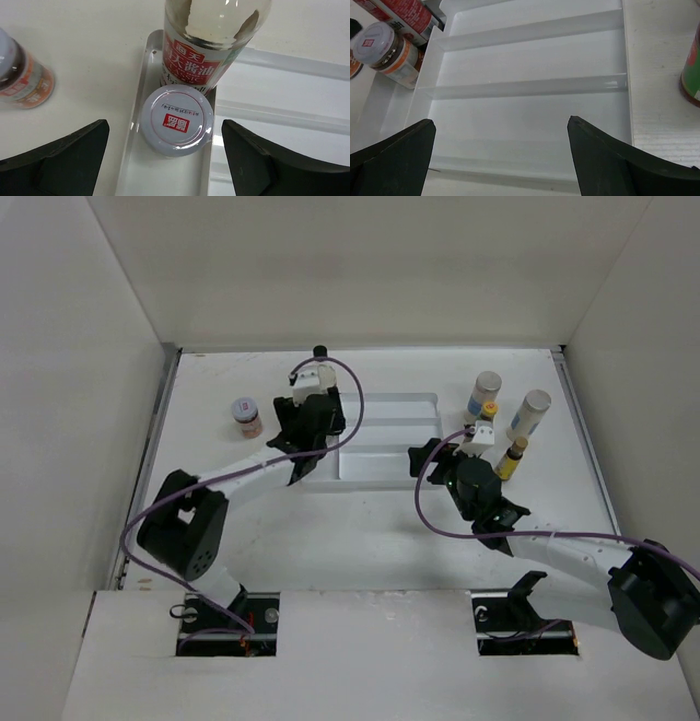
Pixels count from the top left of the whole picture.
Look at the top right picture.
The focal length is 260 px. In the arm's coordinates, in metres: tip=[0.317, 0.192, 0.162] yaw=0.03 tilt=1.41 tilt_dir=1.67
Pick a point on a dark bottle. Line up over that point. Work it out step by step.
Dark bottle: at (699, 62)
Going straight down, the gripper lands at: (562, 170)
Gap right in the picture ≈ 0.129 m
Gap up in the picture ≈ 0.052 m
Picture right, in the arm's axes = (cos(yaw), sin(yaw)) = (cos(0.03), sin(0.03)) = (1.000, 0.030)
Picture up, in the arm's axes = (-sin(yaw), cos(yaw)) = (-0.030, 1.000)
Move = gap right × picture right + gap up × picture up = 0.129 × (1.000, 0.030) + 0.052 × (-0.030, 1.000) = (0.127, 0.056) m
Goal = tip + move = (0.317, 0.192) + (0.127, 0.056) = (0.444, 0.248) m
Length of the move = √(0.127² + 0.056²) = 0.139 m
Lined up before the move (within 0.02 m)? 0.139 ≥ 0.02, so no
